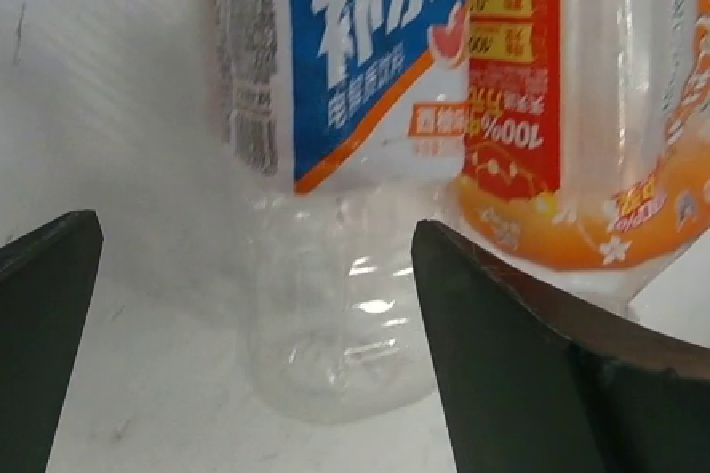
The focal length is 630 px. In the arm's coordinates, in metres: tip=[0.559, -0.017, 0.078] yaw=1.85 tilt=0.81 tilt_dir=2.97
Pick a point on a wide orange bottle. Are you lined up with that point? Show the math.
Wide orange bottle: at (614, 8)
Going straight down, the gripper lands at: (184, 182)
Error right in the picture ≈ 0.089 m
Error up in the picture ≈ 0.053 m
Picture right, in the arm's axes = (cos(yaw), sin(yaw)) = (cos(1.85), sin(1.85)) = (-0.276, 0.961)
Picture up, in the arm's axes = (-sin(yaw), cos(yaw)) = (-0.961, -0.276)
Move = error right · picture right + error up · picture up = 0.089 · (-0.276, 0.961) + 0.053 · (-0.961, -0.276) = (-0.075, 0.071) m
Goal = tip + move = (0.559, -0.017) + (-0.075, 0.071) = (0.484, 0.054) m
Length of the move = √((-0.075)² + 0.071²) = 0.103 m
Lined up (within 0.02 m)? 0.103 ≥ 0.02, so no
